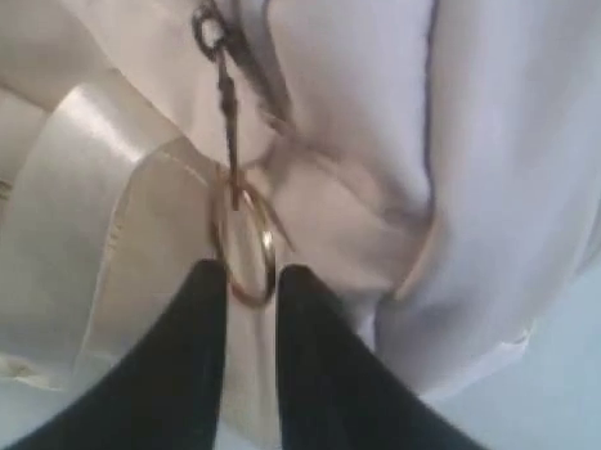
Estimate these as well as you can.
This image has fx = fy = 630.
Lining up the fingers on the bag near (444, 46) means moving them 48 mm right and 39 mm up.
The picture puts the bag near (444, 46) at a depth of 156 mm.
